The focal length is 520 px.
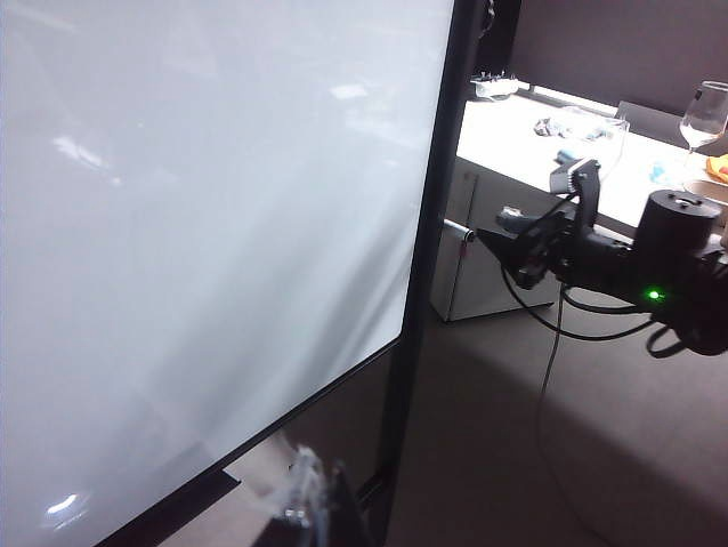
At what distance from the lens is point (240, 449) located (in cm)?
57.9

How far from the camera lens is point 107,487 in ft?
1.497

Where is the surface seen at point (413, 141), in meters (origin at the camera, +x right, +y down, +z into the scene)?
(0.056, -0.150, 0.587)

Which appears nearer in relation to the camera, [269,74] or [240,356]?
[269,74]

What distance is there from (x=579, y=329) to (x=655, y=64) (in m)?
0.916

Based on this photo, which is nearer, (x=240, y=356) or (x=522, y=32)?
(x=240, y=356)

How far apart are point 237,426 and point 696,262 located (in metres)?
0.474

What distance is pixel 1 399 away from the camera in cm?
35.5

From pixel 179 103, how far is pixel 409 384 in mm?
598

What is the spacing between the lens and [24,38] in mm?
285

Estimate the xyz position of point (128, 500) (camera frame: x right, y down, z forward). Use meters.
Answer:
(-0.216, 0.209, 0.482)

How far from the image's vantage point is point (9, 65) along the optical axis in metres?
0.285

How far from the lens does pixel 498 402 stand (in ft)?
5.211

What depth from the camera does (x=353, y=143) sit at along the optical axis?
1.680 feet

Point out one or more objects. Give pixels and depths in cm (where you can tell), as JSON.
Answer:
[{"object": "wine glass", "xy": [706, 114]}, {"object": "lit table", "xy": [535, 114], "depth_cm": 158.6}, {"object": "marker pen", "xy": [458, 232]}, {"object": "white cabinet", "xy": [484, 280], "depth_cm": 184.9}]

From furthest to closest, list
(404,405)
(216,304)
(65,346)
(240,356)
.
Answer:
(404,405) → (240,356) → (216,304) → (65,346)

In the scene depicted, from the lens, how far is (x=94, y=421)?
0.419 metres

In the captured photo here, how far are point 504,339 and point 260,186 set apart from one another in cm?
154.6
